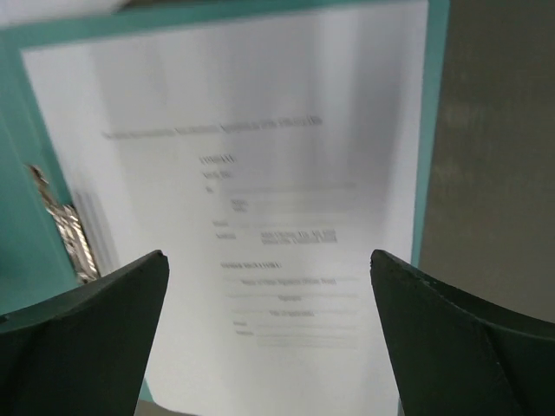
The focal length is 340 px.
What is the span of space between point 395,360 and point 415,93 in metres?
0.121

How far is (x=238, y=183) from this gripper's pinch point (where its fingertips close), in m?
0.065

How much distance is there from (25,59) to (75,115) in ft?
0.128

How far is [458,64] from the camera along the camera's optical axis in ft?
0.511

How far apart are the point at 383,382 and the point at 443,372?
7.32 inches

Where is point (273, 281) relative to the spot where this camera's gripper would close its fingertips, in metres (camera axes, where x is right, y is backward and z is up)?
(0.001, -0.076, -0.026)

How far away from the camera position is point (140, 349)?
11.6cm

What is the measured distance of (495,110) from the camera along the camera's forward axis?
16.1 cm

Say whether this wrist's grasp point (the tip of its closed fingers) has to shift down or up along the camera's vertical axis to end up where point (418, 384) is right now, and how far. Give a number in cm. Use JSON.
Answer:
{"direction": "down", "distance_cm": 3.2}

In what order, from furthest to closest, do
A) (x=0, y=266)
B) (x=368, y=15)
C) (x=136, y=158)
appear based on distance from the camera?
(x=0, y=266) > (x=136, y=158) > (x=368, y=15)

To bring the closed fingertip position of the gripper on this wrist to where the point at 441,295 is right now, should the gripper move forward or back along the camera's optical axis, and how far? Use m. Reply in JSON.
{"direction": "back", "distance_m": 0.055}

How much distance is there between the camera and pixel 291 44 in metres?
0.163

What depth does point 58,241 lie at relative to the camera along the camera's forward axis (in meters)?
0.247

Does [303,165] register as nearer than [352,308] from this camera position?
Yes

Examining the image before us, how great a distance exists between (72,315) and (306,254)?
14.9 cm

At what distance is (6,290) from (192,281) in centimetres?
17.5

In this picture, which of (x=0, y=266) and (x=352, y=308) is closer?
(x=352, y=308)

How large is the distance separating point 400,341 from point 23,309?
0.111 metres

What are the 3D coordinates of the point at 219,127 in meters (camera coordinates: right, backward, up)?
(-0.032, -0.187, 0.046)

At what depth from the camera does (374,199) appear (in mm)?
189

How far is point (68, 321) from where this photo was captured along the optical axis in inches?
2.99

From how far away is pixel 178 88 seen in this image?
0.595ft

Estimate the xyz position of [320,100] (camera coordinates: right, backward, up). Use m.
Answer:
(0.022, -0.172, 0.056)

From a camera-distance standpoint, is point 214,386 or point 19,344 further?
point 214,386

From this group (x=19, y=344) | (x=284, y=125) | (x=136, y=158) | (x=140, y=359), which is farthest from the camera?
(x=136, y=158)

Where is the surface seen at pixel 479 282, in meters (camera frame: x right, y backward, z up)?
(0.121, -0.200, -0.042)

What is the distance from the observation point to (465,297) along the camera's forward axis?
9.3 cm
